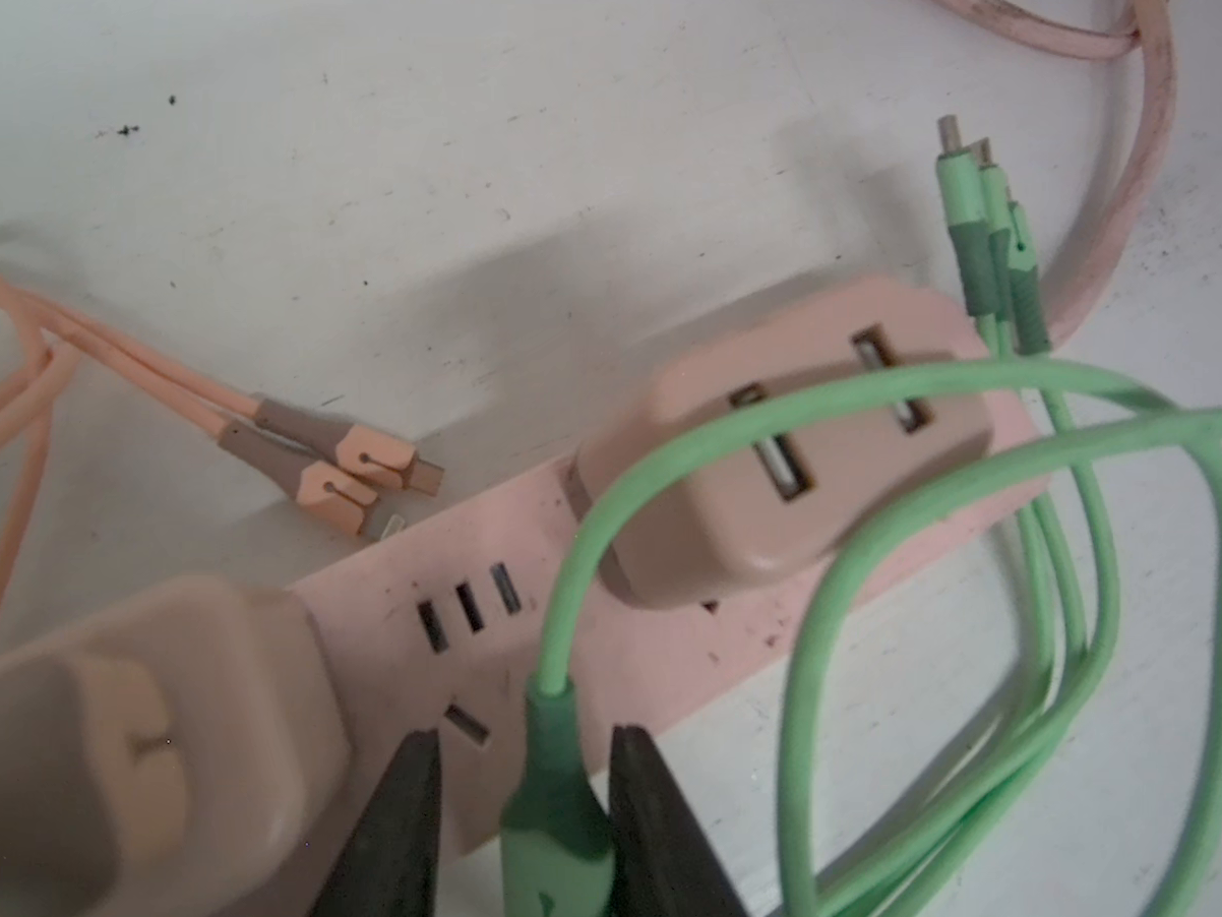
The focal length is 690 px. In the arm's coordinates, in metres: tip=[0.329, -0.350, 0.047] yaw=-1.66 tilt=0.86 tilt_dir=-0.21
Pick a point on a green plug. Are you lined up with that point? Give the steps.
Green plug: at (551, 842)
Spot straight below the gripper: (529, 764)
Error right in the picture ≈ 0.002 m
Error up in the picture ≈ -0.007 m
Picture right, in the arm's axes = (cos(yaw), sin(yaw)) = (cos(-1.66), sin(-1.66)) = (-0.089, -0.996)
Picture up, in the arm's axes = (-sin(yaw), cos(yaw)) = (0.996, -0.089)
Move = error right * picture right + error up * picture up = 0.002 * (-0.089, -0.996) + (-0.007) * (0.996, -0.089) = (-0.007, -0.001) m
Target = tip + move = (0.329, -0.350) + (-0.007, -0.001) = (0.322, -0.351) m
Distance to move = sqrt((-0.007)^2 + (-0.001)^2) = 0.007 m
Lined up (within 0.02 m)? 0.007 < 0.02, so yes
